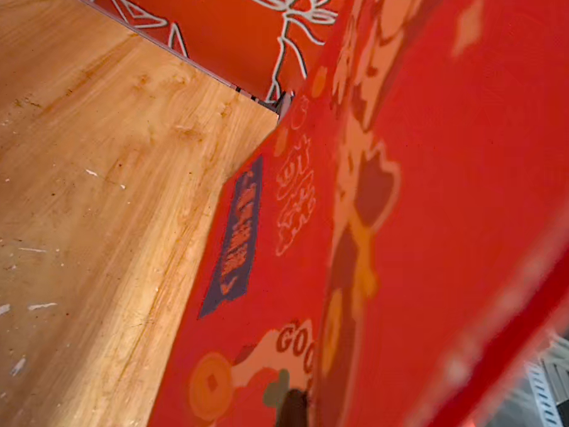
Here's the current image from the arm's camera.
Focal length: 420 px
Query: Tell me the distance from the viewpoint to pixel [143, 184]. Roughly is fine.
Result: about 482 millimeters
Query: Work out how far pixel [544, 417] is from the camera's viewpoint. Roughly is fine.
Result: about 581 millimeters
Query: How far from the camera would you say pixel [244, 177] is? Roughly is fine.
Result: about 205 millimeters
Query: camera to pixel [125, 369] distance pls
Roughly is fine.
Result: about 361 millimeters
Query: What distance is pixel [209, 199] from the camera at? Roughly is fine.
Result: about 518 millimeters
